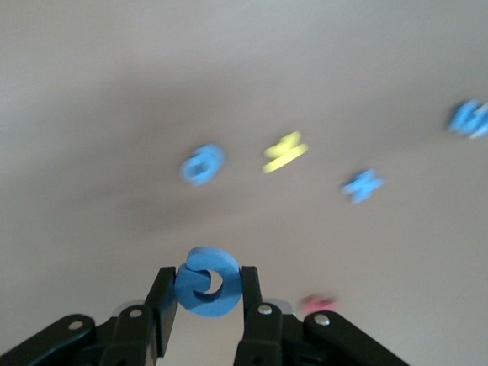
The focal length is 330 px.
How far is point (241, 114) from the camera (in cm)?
28.3
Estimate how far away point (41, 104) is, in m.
0.270
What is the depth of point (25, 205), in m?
0.298
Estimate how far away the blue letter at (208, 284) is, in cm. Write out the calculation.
Real span ≈ 3.4 cm
Opposite edges: (199, 314), (220, 250)
Apparent span = √((220 − 199)² + (314 − 250)²) = 67 px
Distance from the camera = focal length × real span / apparent span = 330 × 3.4 / 67 = 16.7 cm
